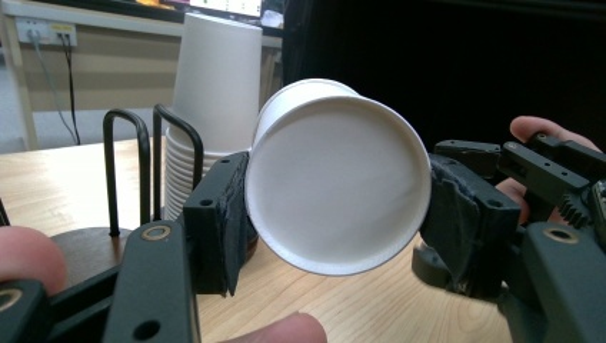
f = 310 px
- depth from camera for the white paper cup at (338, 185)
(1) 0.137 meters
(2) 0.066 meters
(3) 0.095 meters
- 3
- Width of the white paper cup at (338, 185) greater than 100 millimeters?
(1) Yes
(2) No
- 2
